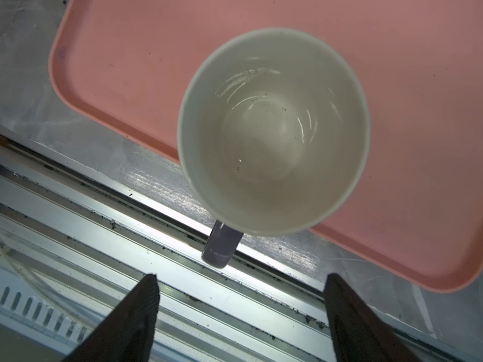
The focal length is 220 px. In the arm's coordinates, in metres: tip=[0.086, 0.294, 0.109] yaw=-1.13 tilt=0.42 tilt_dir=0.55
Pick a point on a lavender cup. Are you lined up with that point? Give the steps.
Lavender cup: at (273, 132)
Where the gripper would land: (247, 214)
Gap right in the image ≈ 0.021 m
Gap up in the image ≈ 0.065 m
Image right, in the arm's axes = (cos(yaw), sin(yaw)) = (cos(-1.13), sin(-1.13)) = (0.427, -0.904)
Image up, in the arm's axes = (-sin(yaw), cos(yaw)) = (0.904, 0.427)
Move = gap right × image right + gap up × image up = 0.021 × (0.427, -0.904) + 0.065 × (0.904, 0.427) = (0.068, 0.009) m
Target = tip + move = (0.086, 0.294) + (0.068, 0.009) = (0.154, 0.303) m
Distance to move = √(0.068² + 0.009²) = 0.069 m
Lined up (within 0.02 m)? 0.069 ≥ 0.02, so no
